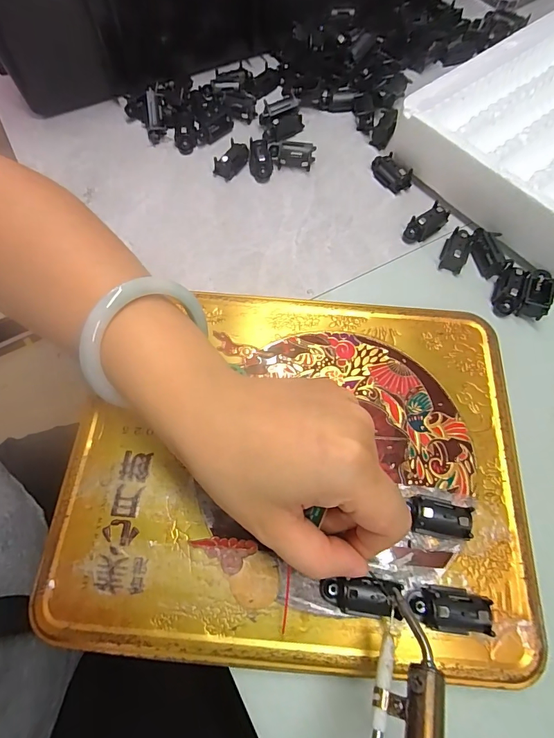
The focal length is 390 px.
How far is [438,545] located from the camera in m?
0.194

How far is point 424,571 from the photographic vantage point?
18.9 cm

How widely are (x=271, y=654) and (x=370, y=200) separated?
297mm

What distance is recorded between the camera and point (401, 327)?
9.54 inches

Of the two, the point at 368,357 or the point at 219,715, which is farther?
the point at 219,715

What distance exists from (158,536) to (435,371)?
176mm

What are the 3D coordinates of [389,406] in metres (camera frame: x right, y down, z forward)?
(0.064, 0.021, 0.221)

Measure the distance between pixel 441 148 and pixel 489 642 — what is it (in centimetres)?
29.3

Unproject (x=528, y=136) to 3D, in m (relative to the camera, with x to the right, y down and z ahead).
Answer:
(0.183, -0.170, 0.285)

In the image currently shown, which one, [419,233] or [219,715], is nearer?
[419,233]

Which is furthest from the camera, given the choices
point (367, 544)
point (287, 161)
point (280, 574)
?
point (287, 161)

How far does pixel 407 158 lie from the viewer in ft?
0.972

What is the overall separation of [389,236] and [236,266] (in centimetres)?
11.5

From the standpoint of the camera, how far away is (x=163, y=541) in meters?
0.192

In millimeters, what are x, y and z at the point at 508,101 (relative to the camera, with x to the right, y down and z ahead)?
(179, -206, 302)

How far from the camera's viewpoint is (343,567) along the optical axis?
0.166 meters

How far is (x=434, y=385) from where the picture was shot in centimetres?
22.7

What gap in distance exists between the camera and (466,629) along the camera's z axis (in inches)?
6.94

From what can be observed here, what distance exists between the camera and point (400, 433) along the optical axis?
21.5 cm

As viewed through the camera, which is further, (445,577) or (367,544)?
(445,577)

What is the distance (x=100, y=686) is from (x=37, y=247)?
1.114 feet

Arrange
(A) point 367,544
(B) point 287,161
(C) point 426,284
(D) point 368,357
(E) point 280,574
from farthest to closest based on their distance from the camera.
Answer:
(B) point 287,161 → (C) point 426,284 → (D) point 368,357 → (E) point 280,574 → (A) point 367,544

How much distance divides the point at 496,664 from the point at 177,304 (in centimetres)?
22.3
